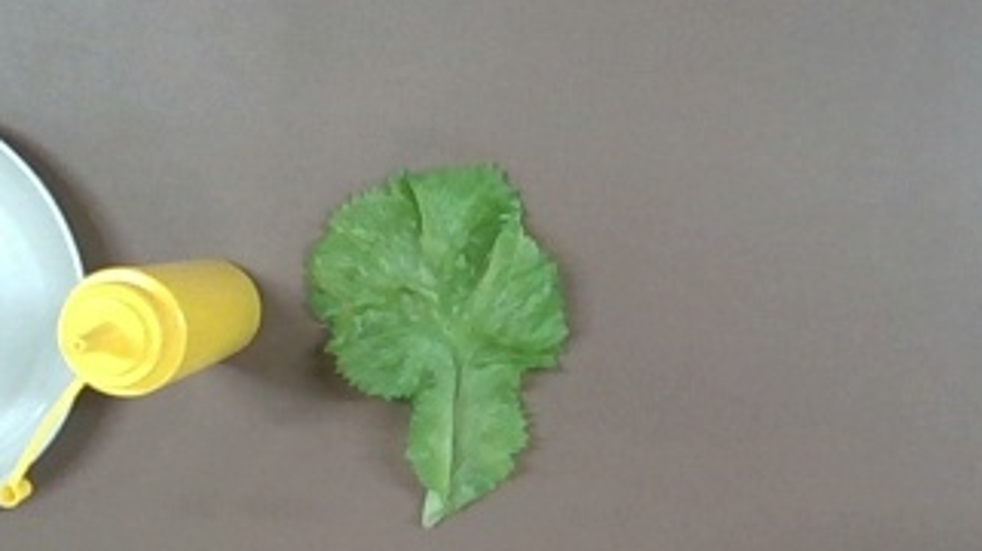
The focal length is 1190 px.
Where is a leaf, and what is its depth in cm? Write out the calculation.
Location: (435, 295)
Edge pixels: (376, 188), (520, 447)
Size in the image = sqrt((520 - 376)^2 + (447 - 188)^2) = 296 px
Actual size ≈ 14.0 cm
Distance from the camera = focal length * actual size / size in the image = 1190 * 14.0 / 296 = 56.3 cm
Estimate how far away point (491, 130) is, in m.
0.554
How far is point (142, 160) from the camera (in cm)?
56.1
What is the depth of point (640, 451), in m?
0.581
